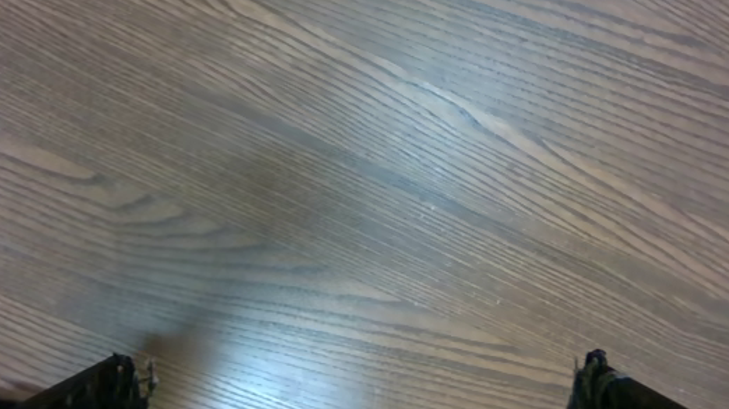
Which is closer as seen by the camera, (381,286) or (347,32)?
(347,32)

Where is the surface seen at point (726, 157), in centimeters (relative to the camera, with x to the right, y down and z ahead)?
(29.8, -3.9, 37.1)

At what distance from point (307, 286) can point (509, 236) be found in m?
0.167

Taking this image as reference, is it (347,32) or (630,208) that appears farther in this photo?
(630,208)

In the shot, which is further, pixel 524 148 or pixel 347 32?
pixel 524 148

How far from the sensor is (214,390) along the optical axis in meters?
0.369

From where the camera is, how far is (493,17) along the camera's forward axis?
0.342 metres

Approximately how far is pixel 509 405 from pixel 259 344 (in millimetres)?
223

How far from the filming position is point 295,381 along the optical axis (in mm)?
373

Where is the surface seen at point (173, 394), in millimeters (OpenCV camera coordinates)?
(-158, 157, 367)

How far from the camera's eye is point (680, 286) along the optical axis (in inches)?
15.17

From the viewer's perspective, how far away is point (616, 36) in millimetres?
351

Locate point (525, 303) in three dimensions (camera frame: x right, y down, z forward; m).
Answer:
(0.135, 0.083, 0.377)

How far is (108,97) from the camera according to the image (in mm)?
330

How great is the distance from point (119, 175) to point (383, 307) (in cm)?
22.8

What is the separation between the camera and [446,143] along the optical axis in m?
0.353

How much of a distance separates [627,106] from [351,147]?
221 mm

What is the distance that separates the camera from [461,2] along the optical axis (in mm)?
339

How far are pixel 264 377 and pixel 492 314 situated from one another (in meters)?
0.197

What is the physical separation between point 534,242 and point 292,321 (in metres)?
0.207

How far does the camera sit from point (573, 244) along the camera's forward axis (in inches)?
14.67
